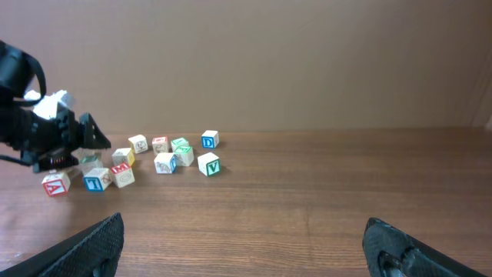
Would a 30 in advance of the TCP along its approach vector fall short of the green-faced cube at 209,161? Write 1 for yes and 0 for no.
0

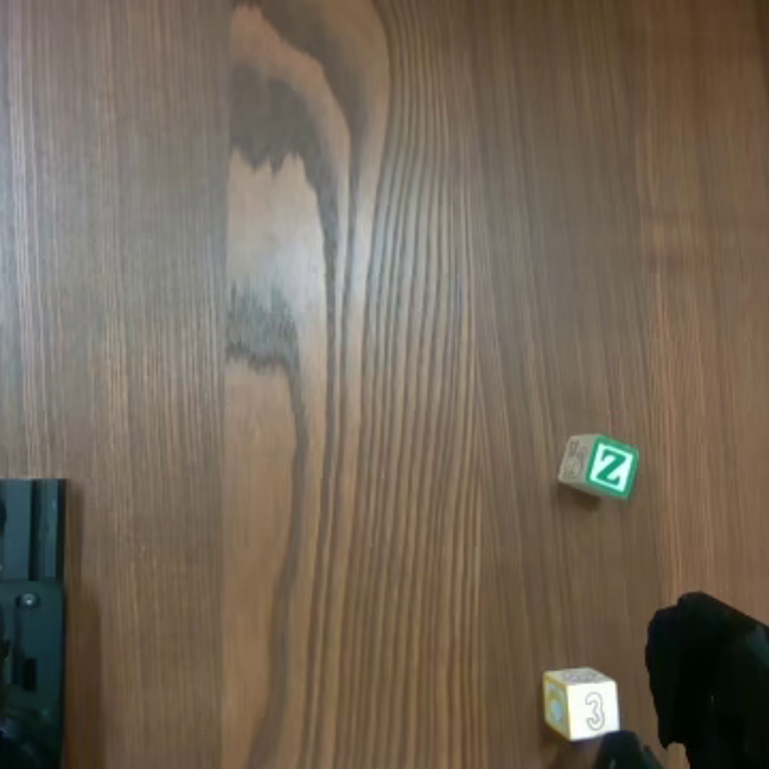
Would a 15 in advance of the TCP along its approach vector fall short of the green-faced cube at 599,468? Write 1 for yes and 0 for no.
0

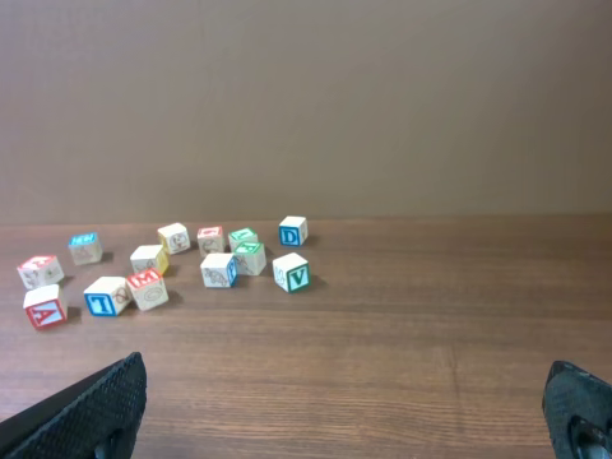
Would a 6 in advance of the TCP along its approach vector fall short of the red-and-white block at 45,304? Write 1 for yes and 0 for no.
1

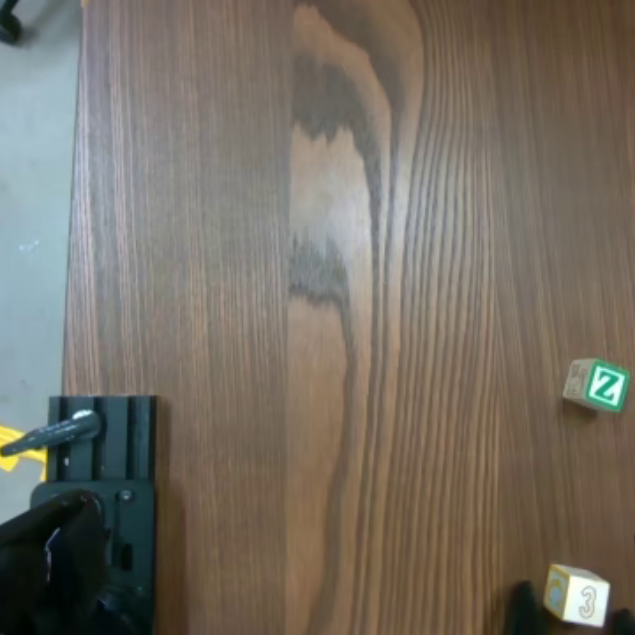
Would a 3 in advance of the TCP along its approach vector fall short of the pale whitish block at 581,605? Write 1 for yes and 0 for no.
1

